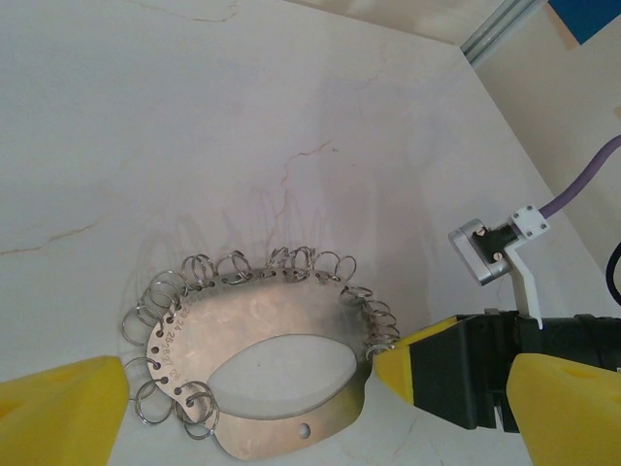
[INFO] depth difference (point (342, 314) farther than point (16, 298)): 10 centimeters
[INFO] point (400, 29) farther than point (229, 444) by: 39 centimeters
[INFO] point (268, 106)/point (296, 400) closer to camera: point (296, 400)
[INFO] point (566, 267) z-depth: 51 centimeters
[INFO] point (16, 298) / point (342, 314) distance: 21 centimeters
